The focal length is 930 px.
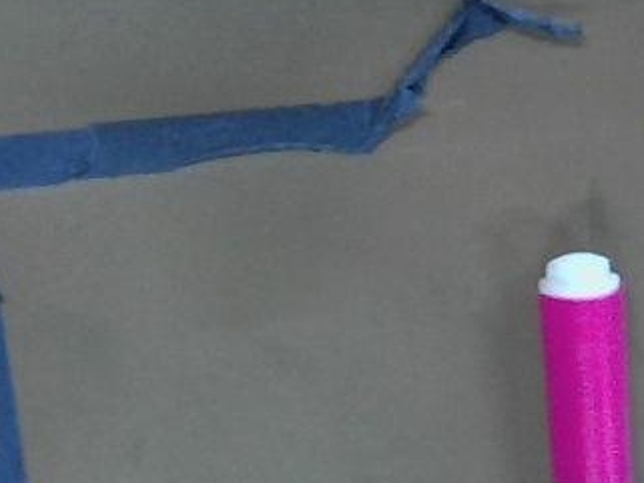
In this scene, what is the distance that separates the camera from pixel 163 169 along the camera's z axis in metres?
0.176

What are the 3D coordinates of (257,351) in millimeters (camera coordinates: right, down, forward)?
(-12, 21, 182)

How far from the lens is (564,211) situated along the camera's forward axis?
0.177m

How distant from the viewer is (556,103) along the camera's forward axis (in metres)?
0.174

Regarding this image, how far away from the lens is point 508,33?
171mm

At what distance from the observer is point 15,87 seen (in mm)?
173

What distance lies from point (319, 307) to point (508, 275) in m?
0.037

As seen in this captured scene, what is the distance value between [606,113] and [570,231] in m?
0.024

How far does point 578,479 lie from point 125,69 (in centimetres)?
11.6

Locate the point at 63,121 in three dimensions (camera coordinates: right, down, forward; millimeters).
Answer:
(-47, -22, 174)

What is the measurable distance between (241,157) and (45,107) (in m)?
0.037

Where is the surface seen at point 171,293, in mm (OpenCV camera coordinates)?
(-29, 10, 180)

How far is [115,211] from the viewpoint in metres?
0.177

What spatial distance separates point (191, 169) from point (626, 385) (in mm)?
96

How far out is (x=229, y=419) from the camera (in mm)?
184

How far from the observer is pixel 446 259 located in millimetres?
179

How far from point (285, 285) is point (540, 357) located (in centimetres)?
5.2

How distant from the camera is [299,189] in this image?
0.579 feet
